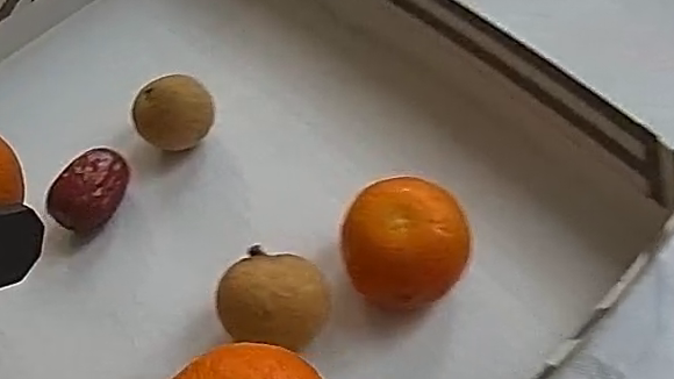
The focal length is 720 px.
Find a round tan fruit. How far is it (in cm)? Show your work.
Position in the image: (275, 297)
Edge pixels: (218, 289), (329, 308)
Size in the image = √((329 - 218)² + (308 - 289)²) = 113 px
Real size ≈ 2.8 cm
Depth = focal length × real size / size in the image = 720 × 2.8 / 113 = 17.8 cm
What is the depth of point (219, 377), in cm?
11.1
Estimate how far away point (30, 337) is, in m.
0.201
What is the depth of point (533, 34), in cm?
23.3
